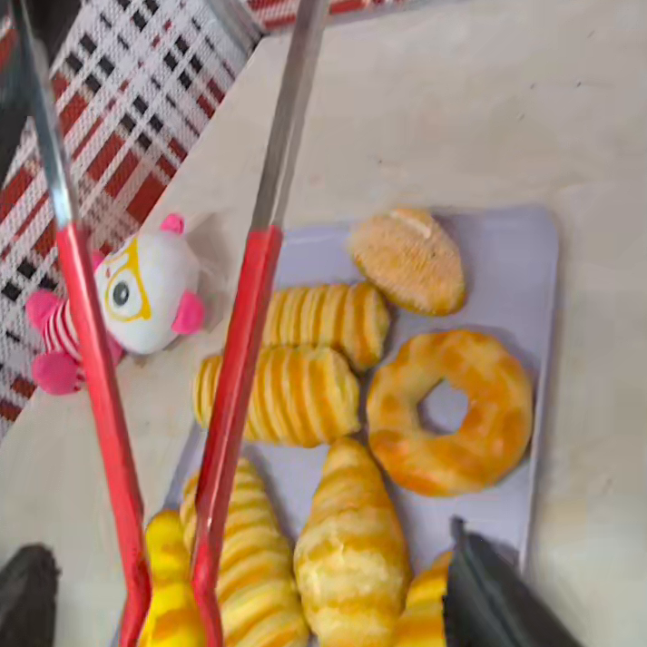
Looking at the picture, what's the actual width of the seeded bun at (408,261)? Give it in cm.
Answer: Approximately 6.1 centimetres
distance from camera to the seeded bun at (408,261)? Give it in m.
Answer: Approximately 0.430 metres
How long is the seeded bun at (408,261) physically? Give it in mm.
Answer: Approximately 89 millimetres
